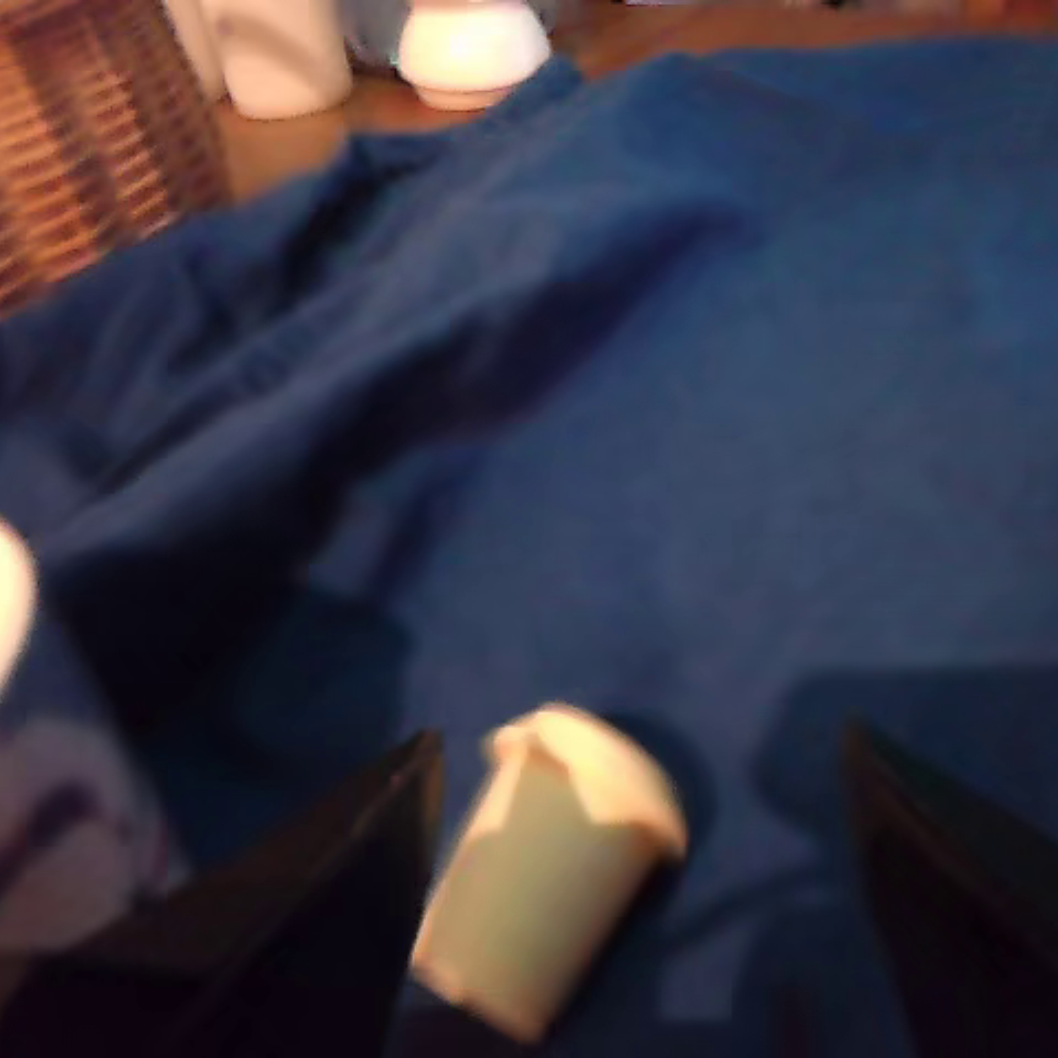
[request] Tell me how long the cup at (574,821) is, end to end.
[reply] about 4.8 centimeters
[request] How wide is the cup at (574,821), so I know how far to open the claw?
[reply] about 2.9 centimeters
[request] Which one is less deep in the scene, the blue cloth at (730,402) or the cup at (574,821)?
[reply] the cup
